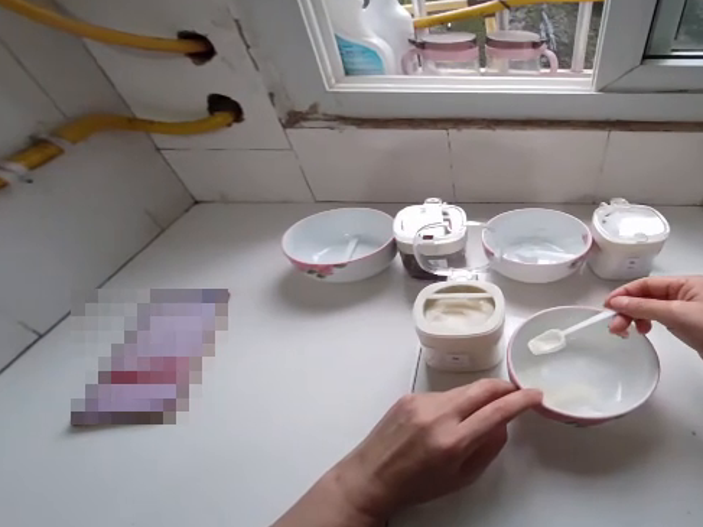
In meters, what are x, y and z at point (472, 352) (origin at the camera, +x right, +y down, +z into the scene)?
(0.098, 0.099, 0.380)

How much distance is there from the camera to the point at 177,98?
59.0cm

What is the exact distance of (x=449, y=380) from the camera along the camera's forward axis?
1.353 feet

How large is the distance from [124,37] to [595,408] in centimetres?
63.1

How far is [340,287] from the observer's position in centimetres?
55.3

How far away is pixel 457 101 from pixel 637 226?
0.293m

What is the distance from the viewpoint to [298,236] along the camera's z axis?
0.559 metres

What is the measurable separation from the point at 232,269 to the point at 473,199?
12.55 inches

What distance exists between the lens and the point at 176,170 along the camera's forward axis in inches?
27.27

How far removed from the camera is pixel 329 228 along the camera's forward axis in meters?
0.570

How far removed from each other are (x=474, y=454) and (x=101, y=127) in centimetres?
56.6

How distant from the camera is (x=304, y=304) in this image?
0.564m

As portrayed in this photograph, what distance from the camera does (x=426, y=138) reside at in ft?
1.792

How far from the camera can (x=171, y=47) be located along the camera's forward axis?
0.516 meters

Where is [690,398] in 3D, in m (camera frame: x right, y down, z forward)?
(0.280, 0.159, 0.336)

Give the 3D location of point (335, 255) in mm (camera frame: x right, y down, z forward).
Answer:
(-15, -14, 563)
